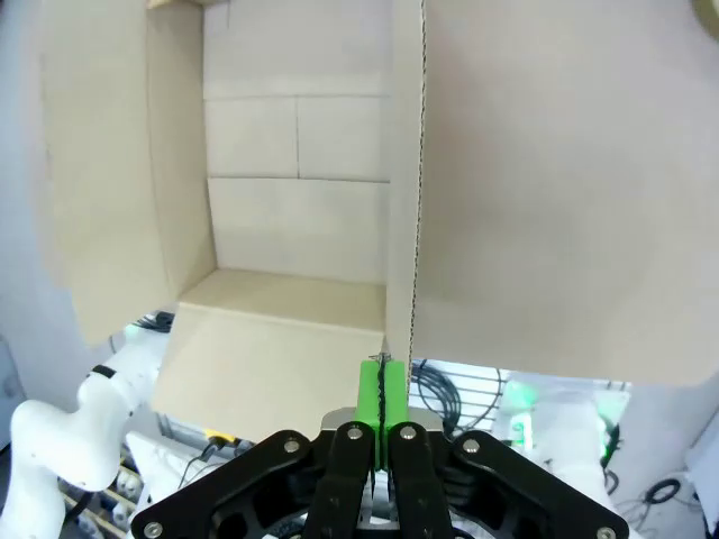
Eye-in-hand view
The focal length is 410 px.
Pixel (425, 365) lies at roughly 681 mm from the camera.
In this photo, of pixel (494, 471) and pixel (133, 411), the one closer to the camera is pixel (494, 471).
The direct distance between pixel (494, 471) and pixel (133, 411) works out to 749 mm.
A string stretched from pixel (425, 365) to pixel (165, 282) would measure 442 mm.
